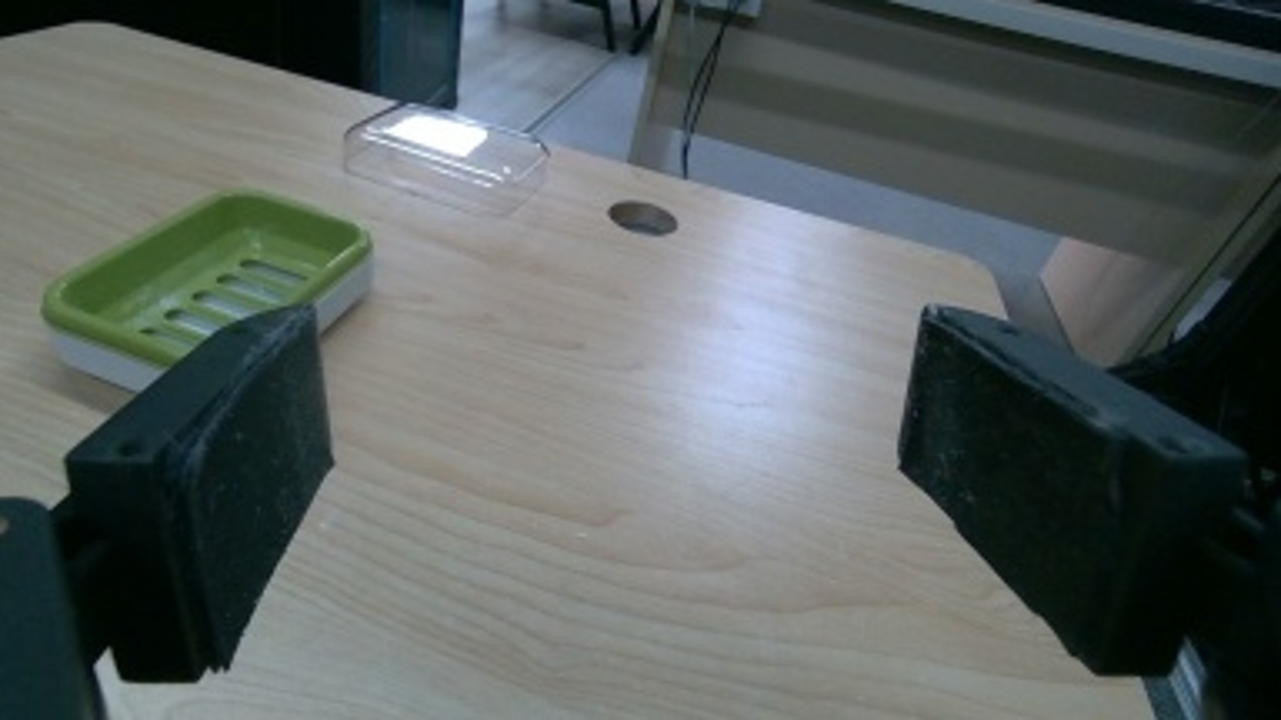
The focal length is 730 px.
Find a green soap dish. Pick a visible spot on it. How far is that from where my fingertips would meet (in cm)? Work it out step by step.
Where the fingertips would meet: pixel (633, 361), depth: about 11.2 cm
Green soap dish: pixel (251, 255), depth: about 38.0 cm
Forward = object depth - fingertip depth = 38.0 - 11.2 = 26.8 cm
Right of the fingertips: about -17.9 cm
Down from the fingertips: about -4.0 cm
Distance = sqrt(forward^2 + right^2 + down^2) = sqrt(26.8^2 + (-17.9)^2 + (-4.0)^2) = 32.5 cm
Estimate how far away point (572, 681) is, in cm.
23.2
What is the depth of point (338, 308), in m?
0.348
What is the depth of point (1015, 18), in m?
1.187
